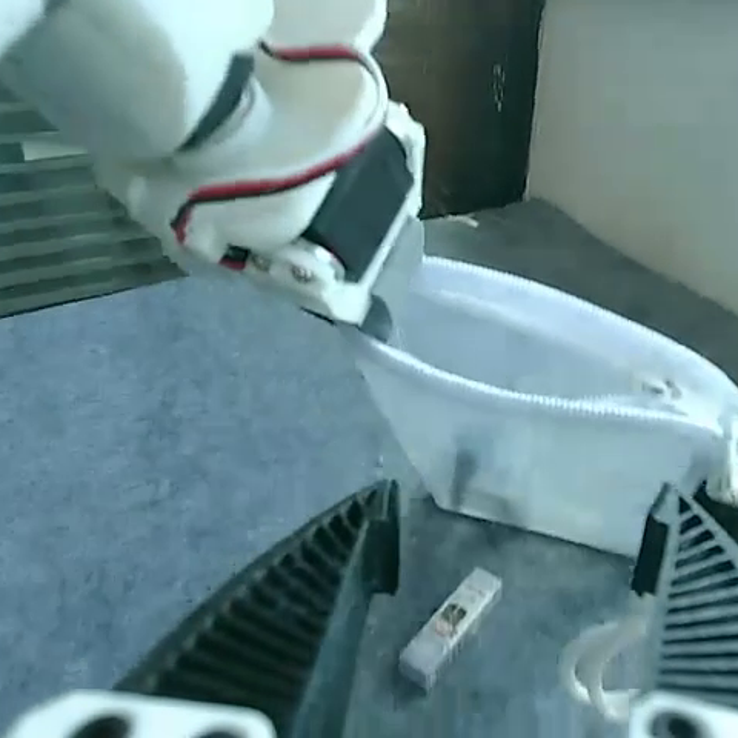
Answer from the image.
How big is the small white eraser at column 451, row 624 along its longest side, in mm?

60

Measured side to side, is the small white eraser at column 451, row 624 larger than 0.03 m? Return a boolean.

False

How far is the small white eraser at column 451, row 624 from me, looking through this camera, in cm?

30.5

